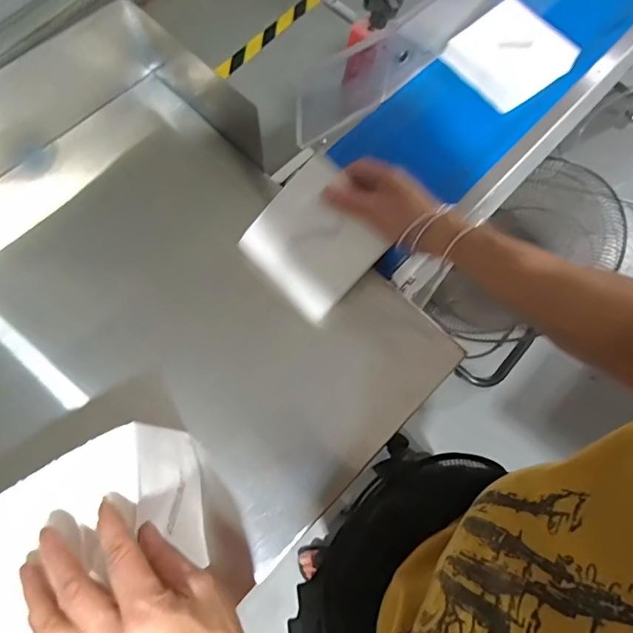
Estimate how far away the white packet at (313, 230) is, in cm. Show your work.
Edge pixels: (247, 257), (338, 167)
Real size ≈ 13.0 cm
Size in pixels = √((338 − 247)² + (257 − 167)²) = 128 px
Focal length ≈ 480 px
Depth = focal length × real size ÷ size in pixels = 480 × 13.0 ÷ 128 = 48.8 cm
